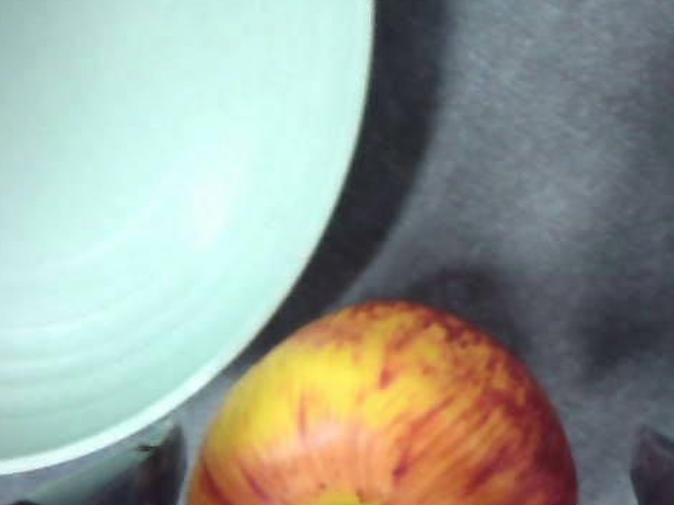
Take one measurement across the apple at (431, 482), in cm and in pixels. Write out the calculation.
Actual span ≈ 6.3 cm
Edges: (191, 482), (574, 482)
Span in pixels = 574 - 191 = 383 px
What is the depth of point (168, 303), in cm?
16.1
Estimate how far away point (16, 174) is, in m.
0.17
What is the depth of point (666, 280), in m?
0.15
